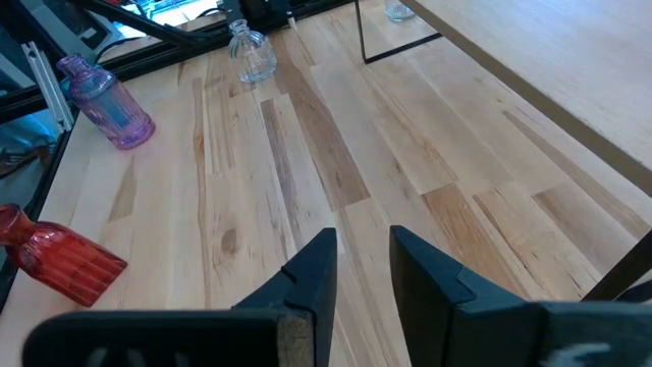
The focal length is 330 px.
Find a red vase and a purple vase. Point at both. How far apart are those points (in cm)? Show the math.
Red vase: pixel (62, 259), depth ≈ 29.7 cm
Purple vase: pixel (92, 86), depth ≈ 42.0 cm
Gap across the image ≈ 20.4 cm
Depth gap = 42.0 − 29.7 = 12.3 cm
Straight-line distance = √(gap across the image² + depth gap²) = √(20.4² + 12.3²) = 23.8 cm
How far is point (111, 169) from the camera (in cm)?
46.0
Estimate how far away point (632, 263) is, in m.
0.166
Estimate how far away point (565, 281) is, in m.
0.253
